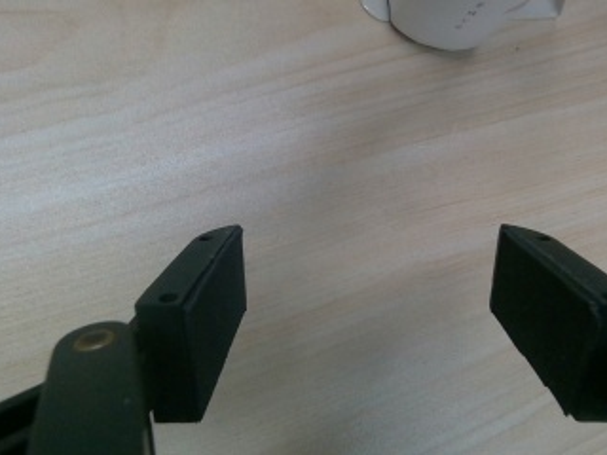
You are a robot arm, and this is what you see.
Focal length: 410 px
Query: Tell me how far it is between the spot located at <448, 23> and pixel <327, 291>. Report lengths in inches. Just the number.
Result: 3.9
Query: what depth is the spot located at <448, 23> at
Report lengths in inches. Just the number.
Result: 5.3
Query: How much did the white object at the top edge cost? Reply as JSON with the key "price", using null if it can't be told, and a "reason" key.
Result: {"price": null, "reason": "The photo can't show what the object cost."}
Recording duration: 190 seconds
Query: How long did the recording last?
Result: 190 seconds
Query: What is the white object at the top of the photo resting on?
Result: It is resting on a light wood-grain surface.
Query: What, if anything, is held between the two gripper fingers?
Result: Nothing is held between the gripper fingers.
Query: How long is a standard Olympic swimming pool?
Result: 50 metres
